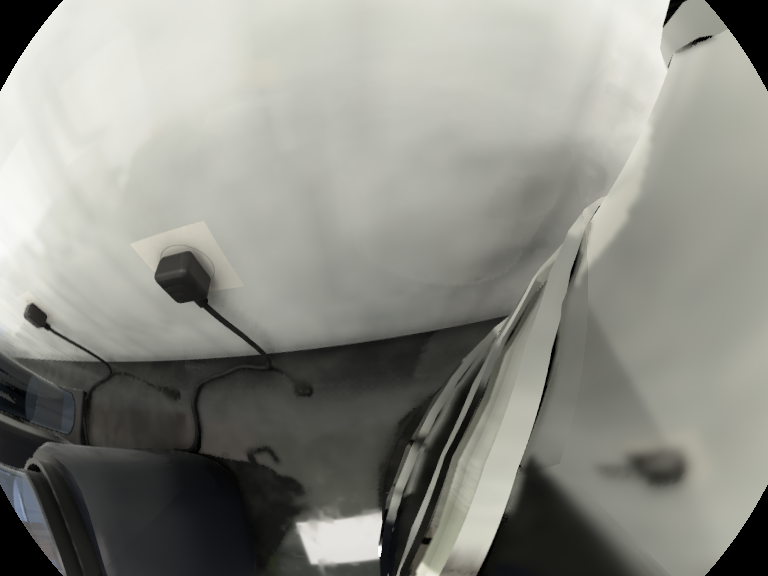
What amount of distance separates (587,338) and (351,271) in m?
0.19

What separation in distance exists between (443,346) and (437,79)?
0.32 m

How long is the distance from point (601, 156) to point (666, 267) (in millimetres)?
215

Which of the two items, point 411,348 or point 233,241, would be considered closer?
point 233,241

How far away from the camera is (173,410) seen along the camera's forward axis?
0.27 metres

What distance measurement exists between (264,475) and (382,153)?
36.1 centimetres

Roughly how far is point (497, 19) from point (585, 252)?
0.12m

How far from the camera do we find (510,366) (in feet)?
0.23

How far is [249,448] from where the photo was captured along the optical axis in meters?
0.26

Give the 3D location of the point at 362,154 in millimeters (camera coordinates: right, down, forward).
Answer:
(-12, -74, 130)

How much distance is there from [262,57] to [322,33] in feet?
0.09

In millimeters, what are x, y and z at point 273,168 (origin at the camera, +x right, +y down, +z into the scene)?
(-61, -66, 125)

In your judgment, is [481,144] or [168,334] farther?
[168,334]

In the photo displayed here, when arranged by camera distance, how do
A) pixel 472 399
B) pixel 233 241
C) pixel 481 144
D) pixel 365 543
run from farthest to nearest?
pixel 365 543 → pixel 233 241 → pixel 481 144 → pixel 472 399

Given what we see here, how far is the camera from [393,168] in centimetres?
14.2

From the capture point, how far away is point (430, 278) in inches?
9.79

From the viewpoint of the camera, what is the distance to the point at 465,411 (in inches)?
3.01

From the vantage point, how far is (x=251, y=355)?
331mm

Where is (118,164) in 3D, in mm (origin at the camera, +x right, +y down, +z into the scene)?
(-157, -73, 83)

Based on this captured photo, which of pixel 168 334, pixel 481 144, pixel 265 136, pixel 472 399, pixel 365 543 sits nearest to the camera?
pixel 472 399

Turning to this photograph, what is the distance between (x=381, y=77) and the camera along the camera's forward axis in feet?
0.31

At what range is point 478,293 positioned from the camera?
0.970ft

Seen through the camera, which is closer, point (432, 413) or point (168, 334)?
point (432, 413)
